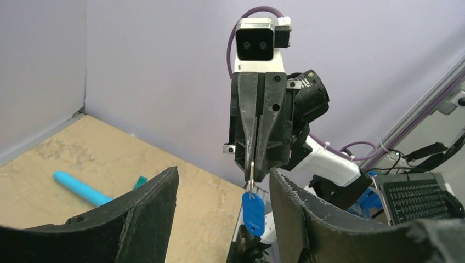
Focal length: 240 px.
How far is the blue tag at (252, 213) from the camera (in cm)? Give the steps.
Real size ≈ 1.8 cm
Endpoints: (243, 213), (264, 213)
Size in the image = 264 − 243 = 21 px
Distance from the camera = focal length × real size / size in the image = 240 × 1.8 / 21 = 20.6 cm
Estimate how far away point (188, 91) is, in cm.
82.1
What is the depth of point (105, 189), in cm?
73.2
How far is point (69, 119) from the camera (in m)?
0.898
